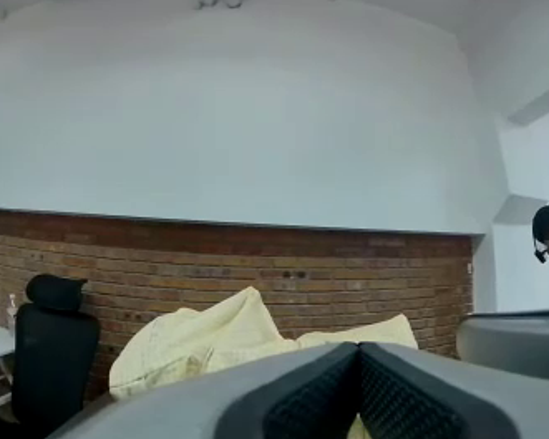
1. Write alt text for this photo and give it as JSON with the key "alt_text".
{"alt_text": "A robot gripper's view of a crumpled pale yellow cloth in a room with brickwork below a white wall."}
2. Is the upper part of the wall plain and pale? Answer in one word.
Yes
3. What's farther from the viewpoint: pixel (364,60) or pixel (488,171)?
I think pixel (364,60).
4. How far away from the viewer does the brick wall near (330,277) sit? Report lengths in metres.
Looks like 1.24 meters.
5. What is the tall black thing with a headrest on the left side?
It is a black office chair.
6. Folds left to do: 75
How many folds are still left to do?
75 folds
